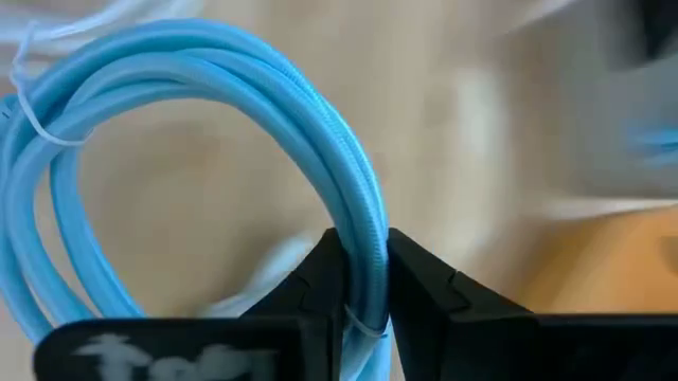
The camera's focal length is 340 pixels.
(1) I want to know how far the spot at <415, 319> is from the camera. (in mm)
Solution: It's about 74 millimetres away.
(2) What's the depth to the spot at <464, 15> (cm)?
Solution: Roughly 27.0 centimetres.
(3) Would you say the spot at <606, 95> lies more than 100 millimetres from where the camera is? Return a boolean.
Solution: true
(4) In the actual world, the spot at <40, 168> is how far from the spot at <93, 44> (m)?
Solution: They're about 0.040 metres apart.
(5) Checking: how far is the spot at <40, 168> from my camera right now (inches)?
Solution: 4.0 inches from the camera.
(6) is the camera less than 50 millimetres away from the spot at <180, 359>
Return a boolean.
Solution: true
